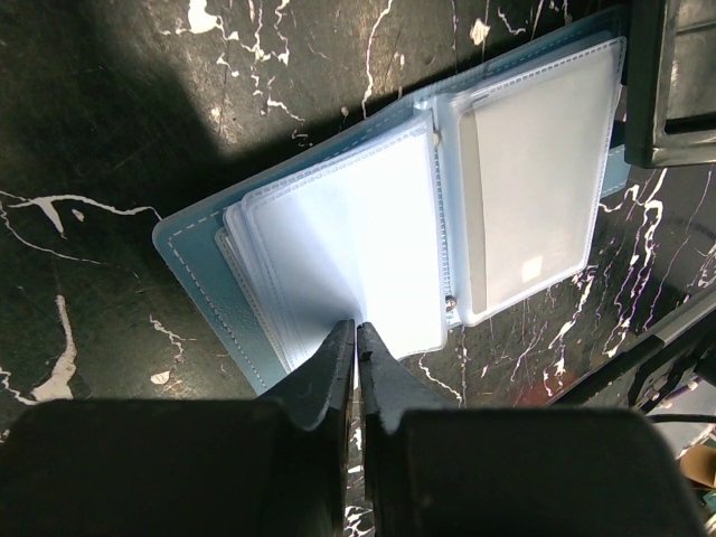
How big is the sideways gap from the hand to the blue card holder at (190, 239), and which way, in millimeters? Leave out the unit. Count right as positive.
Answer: -38
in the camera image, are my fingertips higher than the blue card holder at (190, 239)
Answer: no
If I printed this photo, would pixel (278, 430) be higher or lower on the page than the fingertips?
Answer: lower
